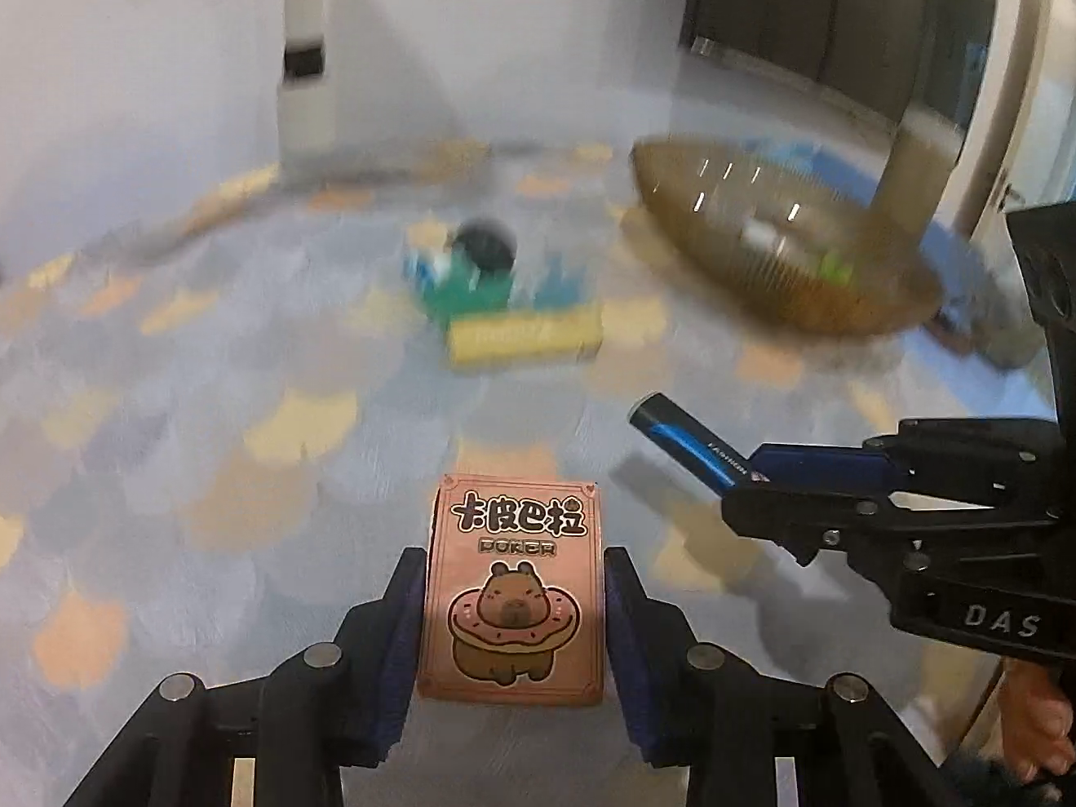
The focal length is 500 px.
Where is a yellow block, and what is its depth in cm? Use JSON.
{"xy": [514, 334], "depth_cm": 24.4}
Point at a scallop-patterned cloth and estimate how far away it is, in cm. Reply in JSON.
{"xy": [183, 452], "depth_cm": 19.6}
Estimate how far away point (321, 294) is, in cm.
27.5
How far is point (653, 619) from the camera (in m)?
0.09
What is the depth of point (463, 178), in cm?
39.5
